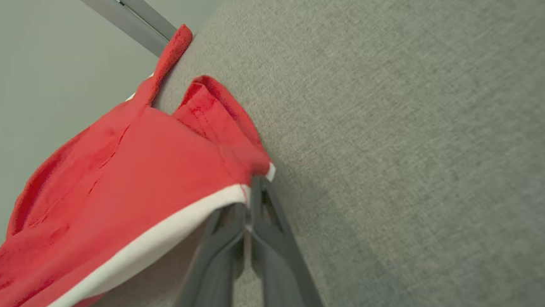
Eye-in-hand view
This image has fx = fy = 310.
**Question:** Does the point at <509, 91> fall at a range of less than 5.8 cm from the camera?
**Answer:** No

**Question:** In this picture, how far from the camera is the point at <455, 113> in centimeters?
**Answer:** 10.9

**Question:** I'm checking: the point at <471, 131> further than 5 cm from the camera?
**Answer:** Yes

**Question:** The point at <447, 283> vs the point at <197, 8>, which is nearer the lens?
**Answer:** point at <447, 283>

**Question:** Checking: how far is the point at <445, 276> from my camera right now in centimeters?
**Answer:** 9.3

